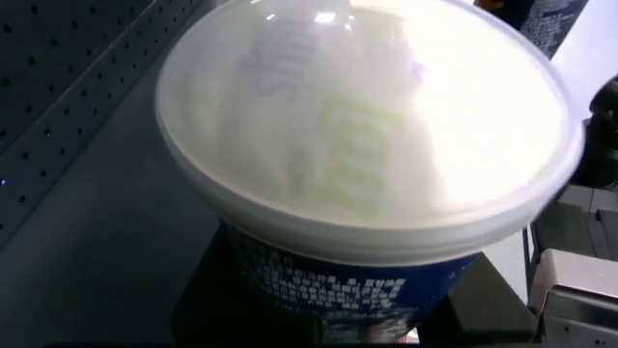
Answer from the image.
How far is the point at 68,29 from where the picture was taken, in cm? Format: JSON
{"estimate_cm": 26.6}
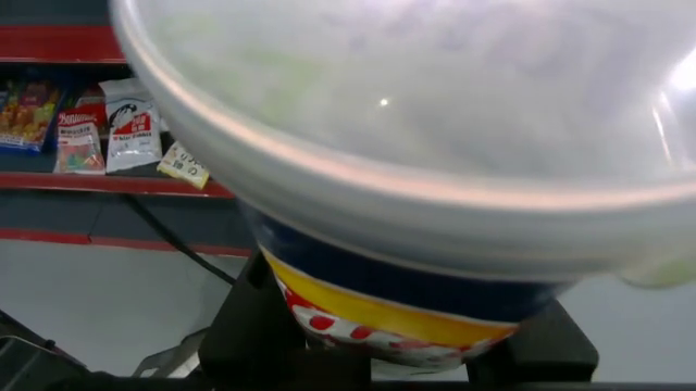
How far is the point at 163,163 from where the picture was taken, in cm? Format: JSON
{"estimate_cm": 78.4}
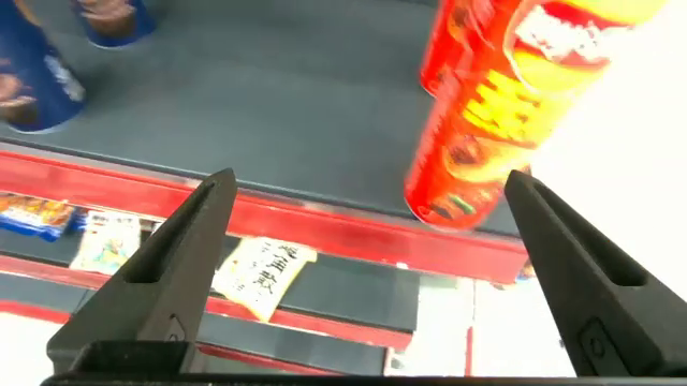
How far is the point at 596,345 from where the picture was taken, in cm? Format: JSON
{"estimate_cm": 7.7}
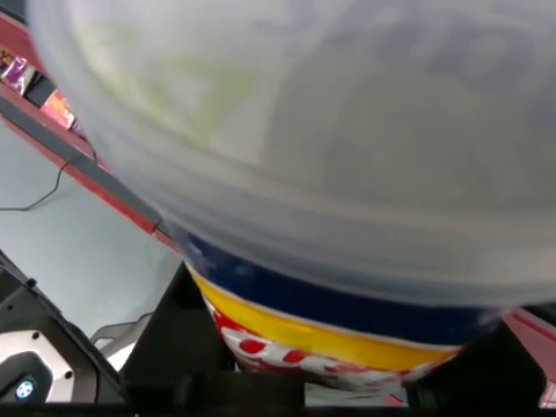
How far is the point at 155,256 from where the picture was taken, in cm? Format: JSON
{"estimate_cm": 124.7}
